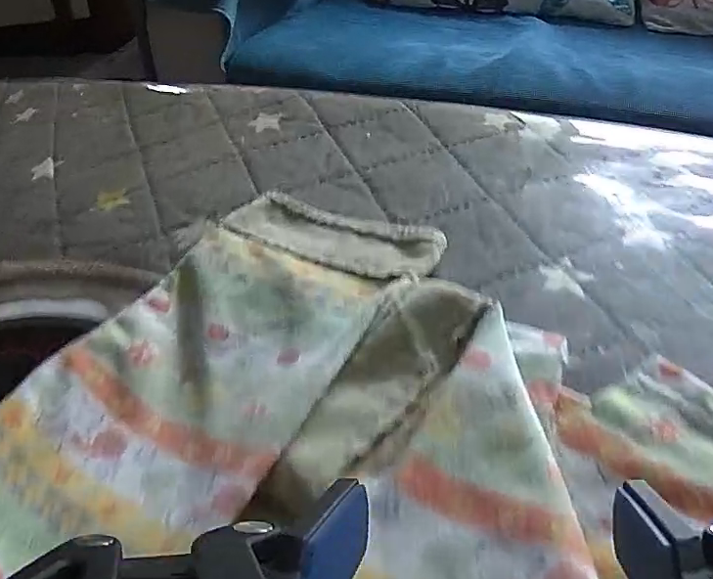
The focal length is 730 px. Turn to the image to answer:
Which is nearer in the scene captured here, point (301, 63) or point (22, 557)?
point (22, 557)

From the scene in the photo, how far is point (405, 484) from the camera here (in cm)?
22.0

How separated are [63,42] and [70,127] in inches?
99.67

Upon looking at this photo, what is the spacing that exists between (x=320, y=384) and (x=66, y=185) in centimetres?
24.8

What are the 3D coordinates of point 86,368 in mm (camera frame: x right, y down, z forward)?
(-103, 28, 262)

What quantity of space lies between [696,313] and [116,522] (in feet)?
0.760

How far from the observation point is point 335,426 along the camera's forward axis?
24.2 cm

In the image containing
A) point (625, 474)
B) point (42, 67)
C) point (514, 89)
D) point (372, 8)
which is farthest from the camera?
point (42, 67)

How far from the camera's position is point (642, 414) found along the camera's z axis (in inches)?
9.29

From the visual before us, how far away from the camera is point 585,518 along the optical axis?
20.4 centimetres

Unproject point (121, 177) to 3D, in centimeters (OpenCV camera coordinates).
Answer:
(-14.0, -6.6, 41.1)

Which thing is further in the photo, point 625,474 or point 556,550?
point 625,474

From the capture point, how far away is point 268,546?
9.7cm

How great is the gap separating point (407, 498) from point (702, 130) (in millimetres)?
1061

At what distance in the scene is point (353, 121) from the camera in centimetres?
42.6

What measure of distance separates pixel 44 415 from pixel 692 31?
151.3 cm

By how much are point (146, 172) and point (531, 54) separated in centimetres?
104.8

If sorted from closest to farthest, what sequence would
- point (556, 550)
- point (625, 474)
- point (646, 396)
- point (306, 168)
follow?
point (556, 550)
point (625, 474)
point (646, 396)
point (306, 168)

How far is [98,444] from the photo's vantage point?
24.4 centimetres

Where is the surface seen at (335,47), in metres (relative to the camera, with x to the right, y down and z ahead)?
(-0.051, -0.470, 1.368)

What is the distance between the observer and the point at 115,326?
0.918 feet

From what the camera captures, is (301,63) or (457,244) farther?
(301,63)

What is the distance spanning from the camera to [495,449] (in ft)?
0.716
